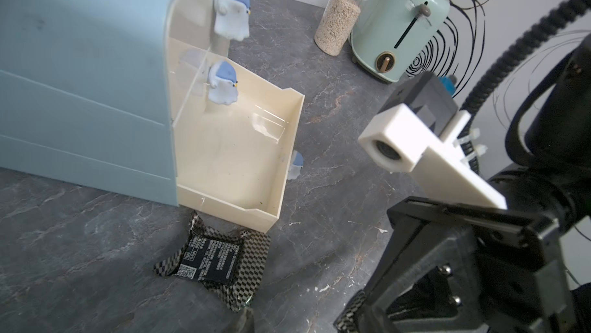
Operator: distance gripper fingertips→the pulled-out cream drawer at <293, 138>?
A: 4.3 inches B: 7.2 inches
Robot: B
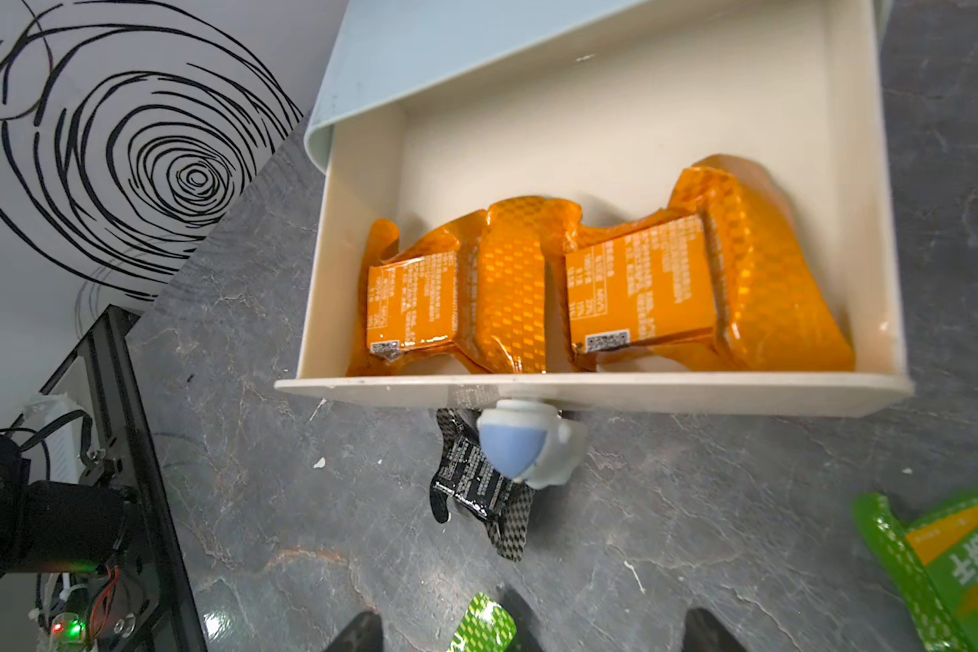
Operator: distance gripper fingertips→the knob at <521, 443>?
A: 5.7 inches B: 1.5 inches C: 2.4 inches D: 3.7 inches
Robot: B
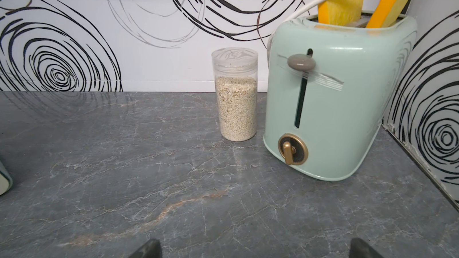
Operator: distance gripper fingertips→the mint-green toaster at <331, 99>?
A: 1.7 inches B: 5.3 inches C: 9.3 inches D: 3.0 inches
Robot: B
